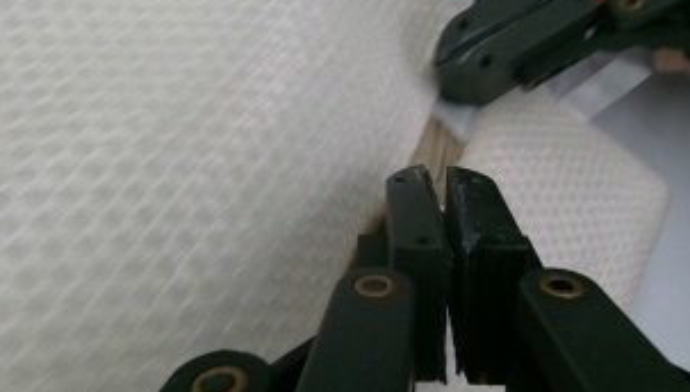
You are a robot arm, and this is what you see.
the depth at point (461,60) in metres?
0.119 m.
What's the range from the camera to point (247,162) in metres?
0.107 m.
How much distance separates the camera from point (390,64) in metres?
0.130 m.
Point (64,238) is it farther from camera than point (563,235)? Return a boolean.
False
